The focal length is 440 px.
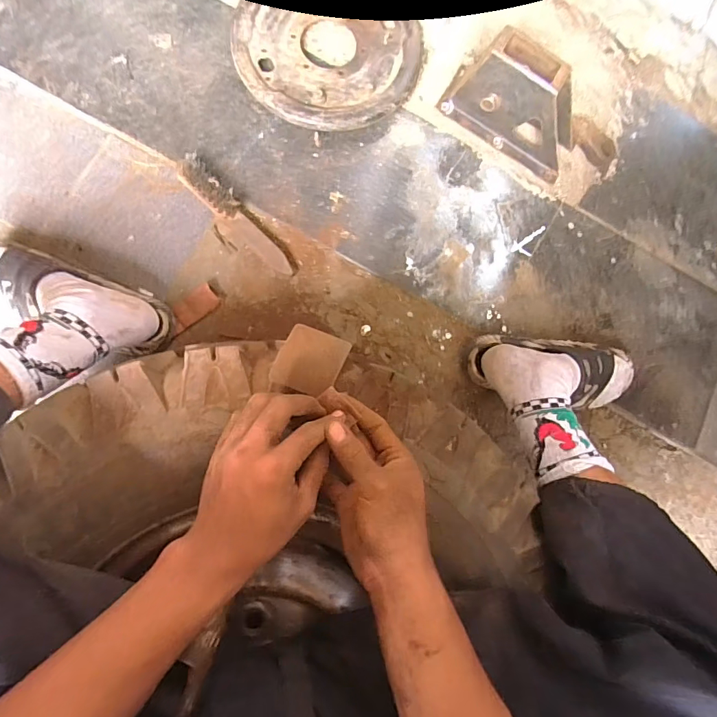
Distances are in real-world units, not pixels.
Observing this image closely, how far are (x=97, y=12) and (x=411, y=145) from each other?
1.662ft

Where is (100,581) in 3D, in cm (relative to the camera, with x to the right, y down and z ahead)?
(-22.4, 19.4, 37.8)

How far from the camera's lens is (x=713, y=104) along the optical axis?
786 mm

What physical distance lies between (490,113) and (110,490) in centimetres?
74.3

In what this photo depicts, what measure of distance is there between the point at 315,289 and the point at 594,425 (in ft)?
1.665

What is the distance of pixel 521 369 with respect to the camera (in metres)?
0.602

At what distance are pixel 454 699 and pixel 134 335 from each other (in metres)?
0.507

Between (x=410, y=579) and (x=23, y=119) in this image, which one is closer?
(x=410, y=579)

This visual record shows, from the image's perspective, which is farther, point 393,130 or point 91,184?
point 393,130

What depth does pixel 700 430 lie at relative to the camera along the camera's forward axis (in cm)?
72.3

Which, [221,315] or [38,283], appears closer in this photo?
[38,283]

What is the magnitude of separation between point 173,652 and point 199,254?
519 millimetres

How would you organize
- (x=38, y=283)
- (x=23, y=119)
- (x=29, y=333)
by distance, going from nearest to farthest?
(x=29, y=333) < (x=38, y=283) < (x=23, y=119)

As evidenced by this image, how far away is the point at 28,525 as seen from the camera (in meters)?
0.406

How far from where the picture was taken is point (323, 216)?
0.682m

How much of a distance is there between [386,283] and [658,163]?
54.3 centimetres

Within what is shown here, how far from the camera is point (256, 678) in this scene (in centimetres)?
38.4

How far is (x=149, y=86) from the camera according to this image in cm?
65.1

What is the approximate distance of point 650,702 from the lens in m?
0.340

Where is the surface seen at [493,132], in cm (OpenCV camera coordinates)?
(22.4, -37.6, 72.3)

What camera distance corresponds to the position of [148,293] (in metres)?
0.637

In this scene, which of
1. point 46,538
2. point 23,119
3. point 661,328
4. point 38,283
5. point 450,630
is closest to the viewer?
point 450,630

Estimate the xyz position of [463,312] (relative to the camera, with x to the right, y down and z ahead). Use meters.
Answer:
(0.169, -0.073, 0.698)
